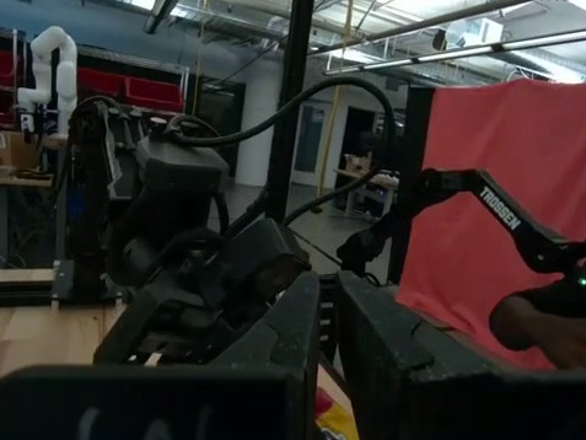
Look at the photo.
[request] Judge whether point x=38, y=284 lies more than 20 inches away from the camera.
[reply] Yes
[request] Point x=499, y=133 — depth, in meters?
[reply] Looks like 2.33 meters.
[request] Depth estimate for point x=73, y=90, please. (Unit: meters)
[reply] The camera is 2.37 meters from point x=73, y=90.
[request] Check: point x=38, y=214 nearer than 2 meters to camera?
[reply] No
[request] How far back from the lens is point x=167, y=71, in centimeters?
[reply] It's roughly 386 centimeters from the lens.
